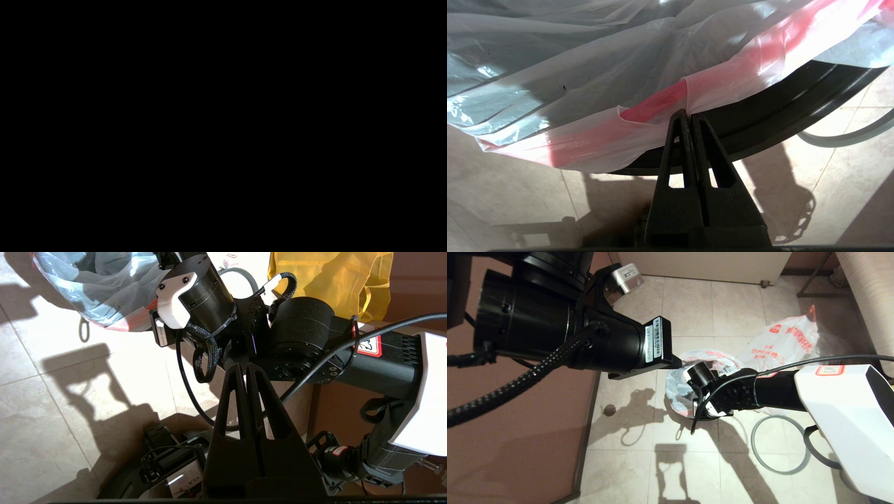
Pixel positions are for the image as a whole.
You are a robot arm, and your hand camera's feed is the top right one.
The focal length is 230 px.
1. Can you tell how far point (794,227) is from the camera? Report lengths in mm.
667
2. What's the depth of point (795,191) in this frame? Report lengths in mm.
572
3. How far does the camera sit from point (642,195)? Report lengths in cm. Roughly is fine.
55
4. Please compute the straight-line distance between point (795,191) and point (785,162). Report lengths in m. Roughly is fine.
0.12
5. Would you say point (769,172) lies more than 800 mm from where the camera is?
No.
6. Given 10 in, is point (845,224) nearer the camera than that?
No.
